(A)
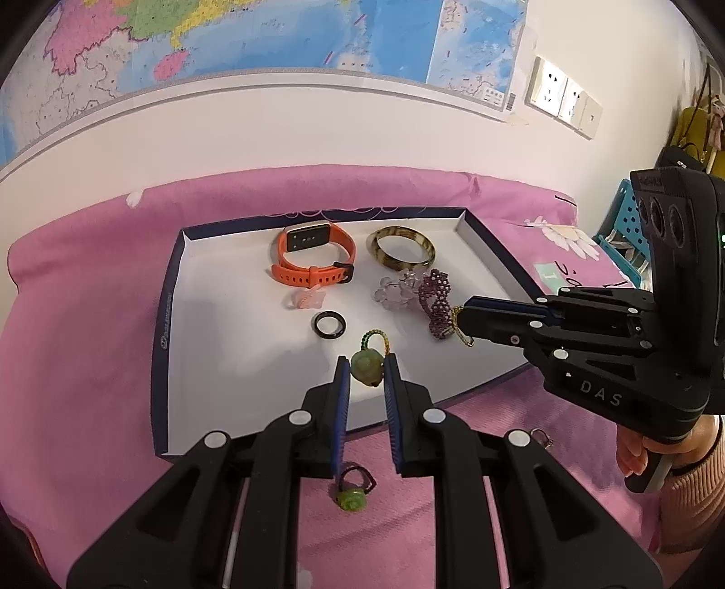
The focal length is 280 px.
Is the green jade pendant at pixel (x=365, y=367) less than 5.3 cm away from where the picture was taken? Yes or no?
no
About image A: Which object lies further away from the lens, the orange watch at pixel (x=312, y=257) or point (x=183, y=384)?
Farther: the orange watch at pixel (x=312, y=257)
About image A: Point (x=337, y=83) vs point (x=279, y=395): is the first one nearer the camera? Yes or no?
no
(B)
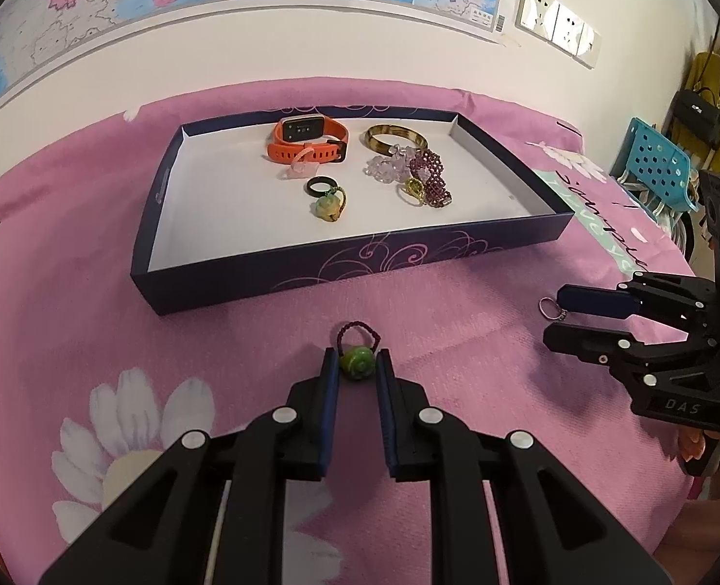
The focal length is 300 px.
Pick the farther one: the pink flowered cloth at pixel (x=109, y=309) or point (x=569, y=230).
Point (x=569, y=230), by depth.
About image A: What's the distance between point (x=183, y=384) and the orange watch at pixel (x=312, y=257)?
That's roughly 14.8 cm.
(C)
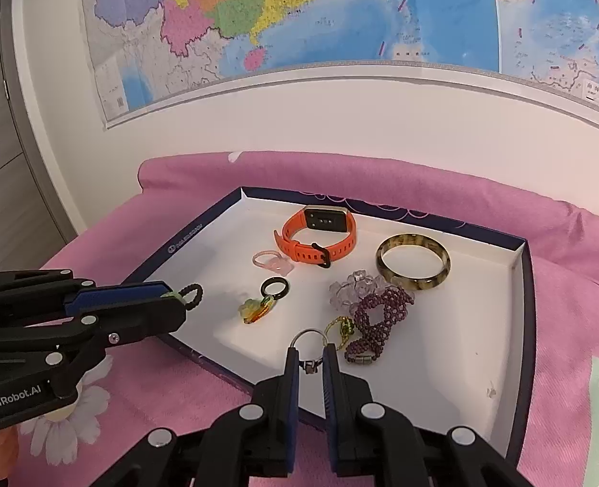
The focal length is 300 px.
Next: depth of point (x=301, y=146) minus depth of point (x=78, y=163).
Looks like -44.8 cm.
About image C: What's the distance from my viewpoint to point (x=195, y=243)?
It's 28.4 cm away.
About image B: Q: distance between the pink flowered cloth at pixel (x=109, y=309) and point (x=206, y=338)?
It's about 7.0 cm.
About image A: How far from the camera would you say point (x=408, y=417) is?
About 8.0 cm.
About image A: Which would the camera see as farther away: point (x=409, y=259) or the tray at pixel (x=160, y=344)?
Farther: point (x=409, y=259)
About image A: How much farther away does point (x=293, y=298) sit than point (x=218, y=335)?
By about 3.0 cm.
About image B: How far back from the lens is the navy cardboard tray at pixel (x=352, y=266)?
The camera is 15.2 cm from the navy cardboard tray at pixel (x=352, y=266).
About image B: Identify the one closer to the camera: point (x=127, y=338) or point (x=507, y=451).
Point (x=507, y=451) is closest.
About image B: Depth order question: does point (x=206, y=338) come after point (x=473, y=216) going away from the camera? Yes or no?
no
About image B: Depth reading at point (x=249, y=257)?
Point (x=249, y=257) sits about 12.3 cm away.
